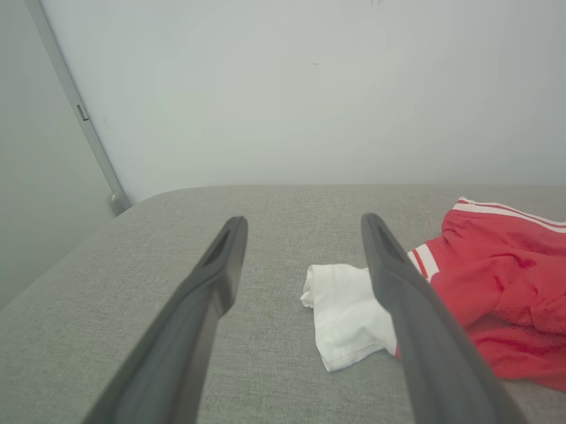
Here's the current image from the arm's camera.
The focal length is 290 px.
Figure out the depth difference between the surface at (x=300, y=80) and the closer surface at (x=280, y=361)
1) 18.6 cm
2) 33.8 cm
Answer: 2)
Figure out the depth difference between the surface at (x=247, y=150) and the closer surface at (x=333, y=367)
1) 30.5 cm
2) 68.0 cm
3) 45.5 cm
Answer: 3)
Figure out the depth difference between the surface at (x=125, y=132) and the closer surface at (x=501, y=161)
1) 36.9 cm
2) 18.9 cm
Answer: 2)
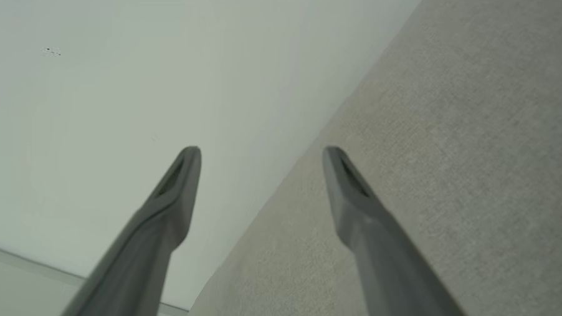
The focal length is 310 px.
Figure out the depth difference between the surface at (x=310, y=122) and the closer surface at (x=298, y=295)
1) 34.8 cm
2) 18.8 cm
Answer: 1)
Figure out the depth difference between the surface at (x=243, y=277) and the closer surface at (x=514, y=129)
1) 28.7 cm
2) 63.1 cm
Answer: 1)
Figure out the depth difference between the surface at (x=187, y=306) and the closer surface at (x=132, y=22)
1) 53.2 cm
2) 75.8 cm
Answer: 1)
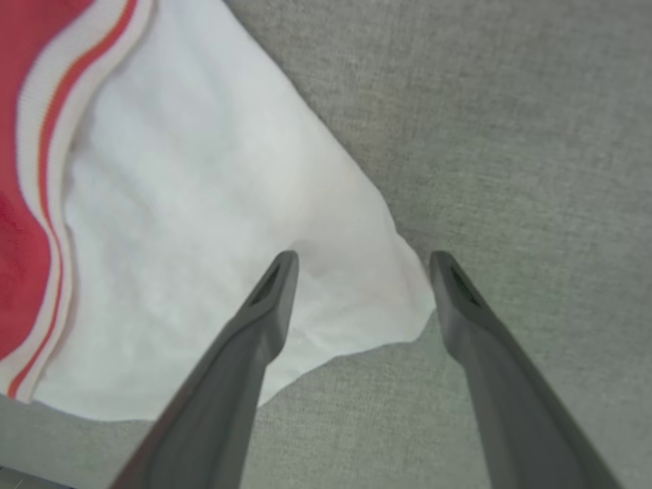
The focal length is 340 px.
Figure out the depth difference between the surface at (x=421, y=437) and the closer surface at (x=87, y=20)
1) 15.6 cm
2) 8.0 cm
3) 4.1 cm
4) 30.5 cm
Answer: 3)
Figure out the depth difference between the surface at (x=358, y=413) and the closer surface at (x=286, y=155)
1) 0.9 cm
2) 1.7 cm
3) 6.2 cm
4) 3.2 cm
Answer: 4)
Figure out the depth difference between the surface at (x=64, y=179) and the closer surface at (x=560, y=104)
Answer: 2.1 cm.
